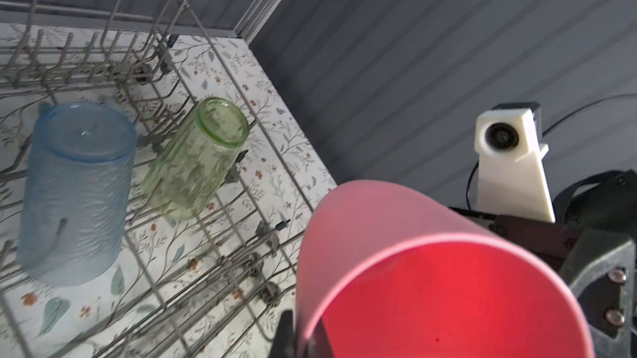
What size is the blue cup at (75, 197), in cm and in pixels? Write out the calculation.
Real size ≈ 15.6 cm
Edge pixels: (64, 286), (88, 102)
Apparent size = √((88 − 64)² + (286 − 102)²) = 186 px
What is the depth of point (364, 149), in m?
0.74
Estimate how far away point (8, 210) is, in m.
0.32
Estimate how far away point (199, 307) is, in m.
0.40
